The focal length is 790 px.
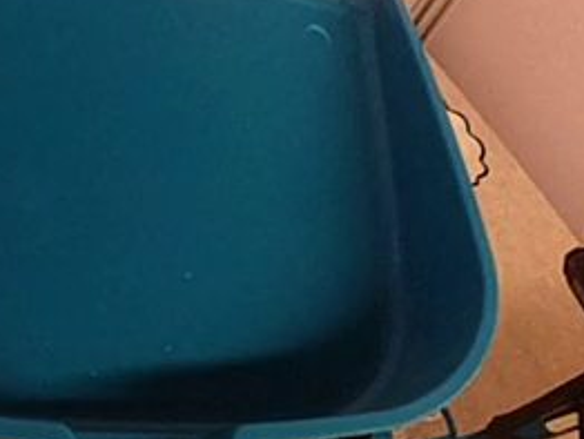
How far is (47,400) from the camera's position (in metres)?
0.110

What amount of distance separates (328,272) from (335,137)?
0.091 feet

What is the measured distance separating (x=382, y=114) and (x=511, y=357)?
54.3 cm

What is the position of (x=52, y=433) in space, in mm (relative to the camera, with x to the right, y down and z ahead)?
(-26, 24, 84)

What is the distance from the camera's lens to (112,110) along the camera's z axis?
0.133 metres

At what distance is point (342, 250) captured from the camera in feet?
0.464

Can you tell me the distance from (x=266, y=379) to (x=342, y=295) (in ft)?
0.070

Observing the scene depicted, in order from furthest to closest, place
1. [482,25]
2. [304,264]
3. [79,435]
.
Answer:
1. [482,25]
2. [304,264]
3. [79,435]

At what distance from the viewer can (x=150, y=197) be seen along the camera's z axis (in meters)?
0.130

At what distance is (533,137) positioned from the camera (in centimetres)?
96.9

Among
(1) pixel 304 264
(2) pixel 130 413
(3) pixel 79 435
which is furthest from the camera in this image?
(1) pixel 304 264

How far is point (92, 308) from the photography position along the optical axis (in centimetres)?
11.9

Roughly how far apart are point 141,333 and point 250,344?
0.060ft

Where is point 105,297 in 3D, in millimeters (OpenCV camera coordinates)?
(-29, 12, 120)

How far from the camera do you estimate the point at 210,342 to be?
0.410 feet

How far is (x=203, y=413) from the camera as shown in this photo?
120mm

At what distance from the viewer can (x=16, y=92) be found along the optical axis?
0.126m

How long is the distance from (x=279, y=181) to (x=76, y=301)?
4.3cm

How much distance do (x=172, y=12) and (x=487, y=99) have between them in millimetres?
919

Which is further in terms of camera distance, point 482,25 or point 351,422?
point 482,25

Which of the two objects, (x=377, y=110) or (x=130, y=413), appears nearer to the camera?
(x=130, y=413)

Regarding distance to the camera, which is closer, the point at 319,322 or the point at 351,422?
the point at 351,422

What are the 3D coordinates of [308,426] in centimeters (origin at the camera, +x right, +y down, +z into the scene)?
(0.3, 2.7, 10.0)
